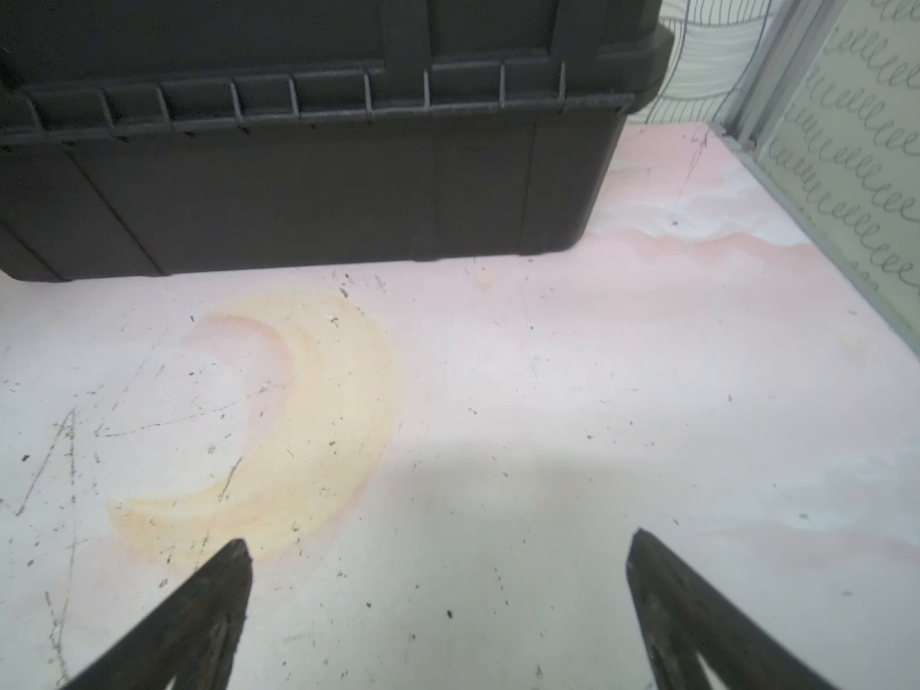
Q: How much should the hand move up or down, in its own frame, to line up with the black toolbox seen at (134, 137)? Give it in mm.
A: It's 85mm up in the gripper's frame.
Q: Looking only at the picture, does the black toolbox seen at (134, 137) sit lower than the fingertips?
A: No.
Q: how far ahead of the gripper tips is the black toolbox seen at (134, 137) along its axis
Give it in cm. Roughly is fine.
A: Estimated 14cm.
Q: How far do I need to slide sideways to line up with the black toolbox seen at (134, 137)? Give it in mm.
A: About 143mm to the left.
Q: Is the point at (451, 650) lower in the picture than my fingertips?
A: Yes.
